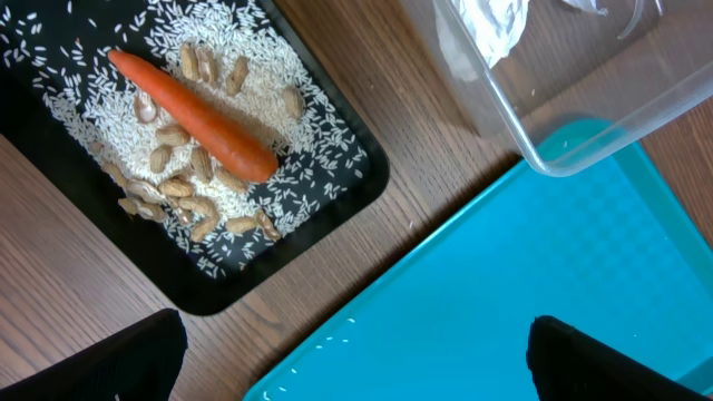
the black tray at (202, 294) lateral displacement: 12cm left
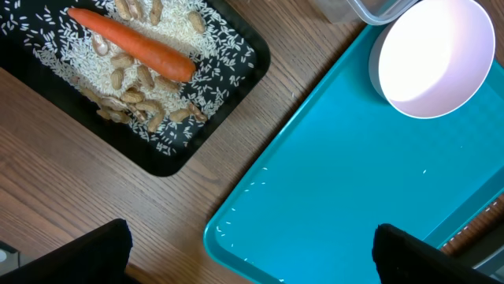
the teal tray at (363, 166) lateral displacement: 15cm right
